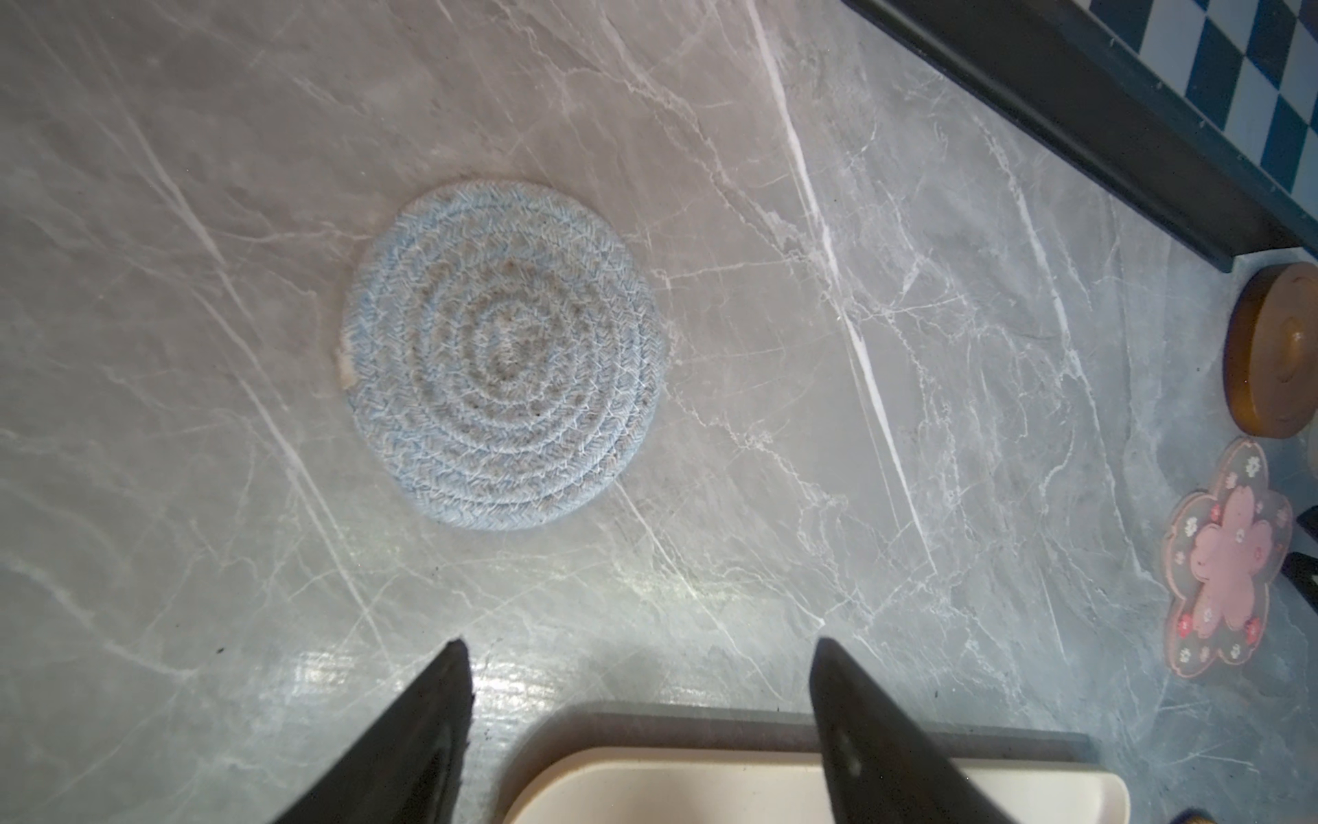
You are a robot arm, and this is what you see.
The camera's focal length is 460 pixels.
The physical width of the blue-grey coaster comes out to 10.3 centimetres.
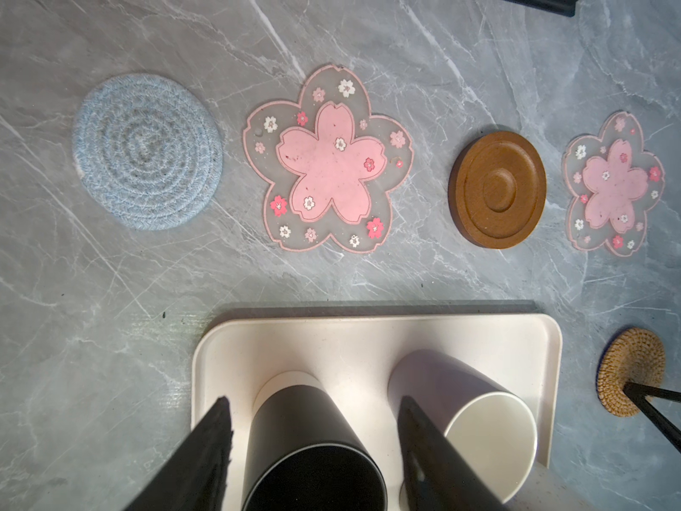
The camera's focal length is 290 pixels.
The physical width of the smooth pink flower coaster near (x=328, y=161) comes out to 14.1 centimetres.
